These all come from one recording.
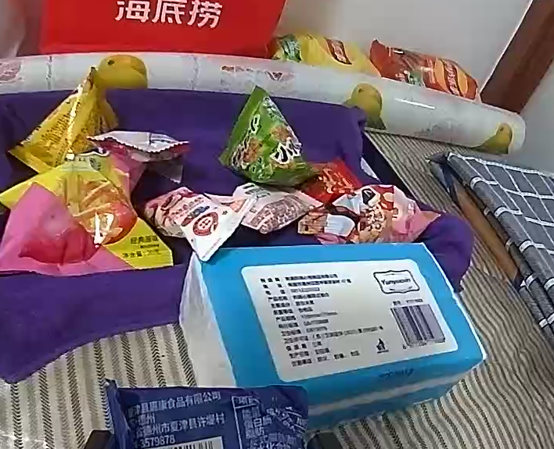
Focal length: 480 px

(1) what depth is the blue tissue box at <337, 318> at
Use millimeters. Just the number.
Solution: 229
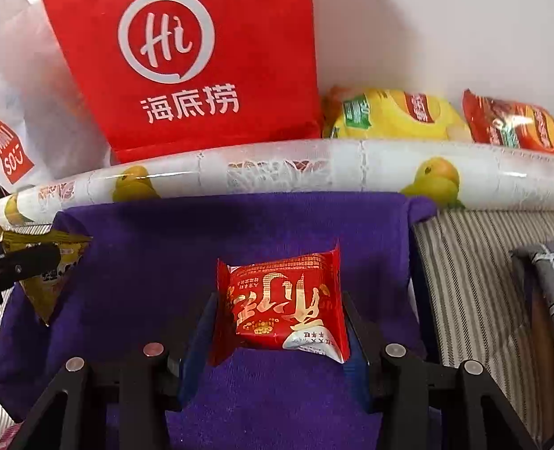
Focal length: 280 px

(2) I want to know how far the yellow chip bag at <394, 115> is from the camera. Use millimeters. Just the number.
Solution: 232
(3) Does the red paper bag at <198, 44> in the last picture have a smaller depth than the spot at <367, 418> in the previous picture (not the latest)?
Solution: Yes
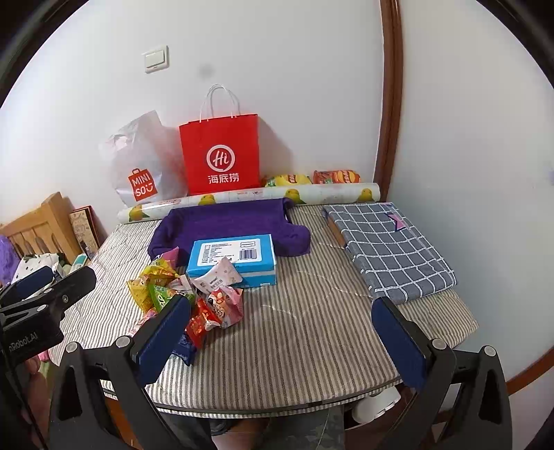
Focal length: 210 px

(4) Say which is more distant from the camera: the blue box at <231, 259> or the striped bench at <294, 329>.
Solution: blue box
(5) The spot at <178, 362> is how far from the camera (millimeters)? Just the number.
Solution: 247
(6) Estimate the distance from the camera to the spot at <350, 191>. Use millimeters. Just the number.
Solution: 629
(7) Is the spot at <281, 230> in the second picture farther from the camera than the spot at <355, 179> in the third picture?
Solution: No
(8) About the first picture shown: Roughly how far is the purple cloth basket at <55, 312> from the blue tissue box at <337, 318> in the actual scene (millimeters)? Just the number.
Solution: 140
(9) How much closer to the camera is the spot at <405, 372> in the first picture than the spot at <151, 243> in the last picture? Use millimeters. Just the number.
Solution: 194
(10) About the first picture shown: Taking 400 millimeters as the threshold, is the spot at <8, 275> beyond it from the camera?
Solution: No
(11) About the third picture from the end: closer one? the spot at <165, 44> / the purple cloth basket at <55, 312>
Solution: purple cloth basket at <55, 312>
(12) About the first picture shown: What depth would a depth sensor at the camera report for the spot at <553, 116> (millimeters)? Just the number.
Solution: 684
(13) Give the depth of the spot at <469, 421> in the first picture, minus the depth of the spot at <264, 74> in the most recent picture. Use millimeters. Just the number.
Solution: -242
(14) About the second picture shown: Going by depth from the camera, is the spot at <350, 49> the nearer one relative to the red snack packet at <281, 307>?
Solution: No
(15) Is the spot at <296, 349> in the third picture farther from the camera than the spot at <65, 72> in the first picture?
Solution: No
